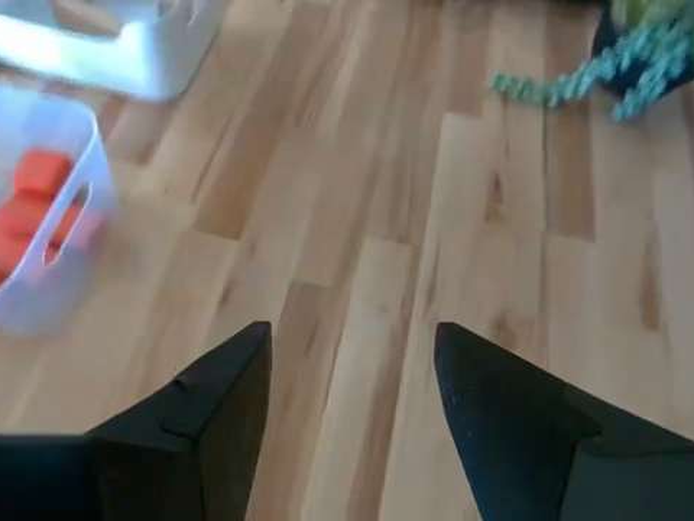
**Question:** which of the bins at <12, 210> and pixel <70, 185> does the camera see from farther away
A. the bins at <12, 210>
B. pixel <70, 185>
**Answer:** A

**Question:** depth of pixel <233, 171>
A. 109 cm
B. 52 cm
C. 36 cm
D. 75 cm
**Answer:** C

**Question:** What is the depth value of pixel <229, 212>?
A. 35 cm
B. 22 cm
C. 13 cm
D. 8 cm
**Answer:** A

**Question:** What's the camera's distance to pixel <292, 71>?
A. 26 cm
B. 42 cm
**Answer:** B

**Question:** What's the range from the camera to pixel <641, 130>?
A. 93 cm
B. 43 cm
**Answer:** B

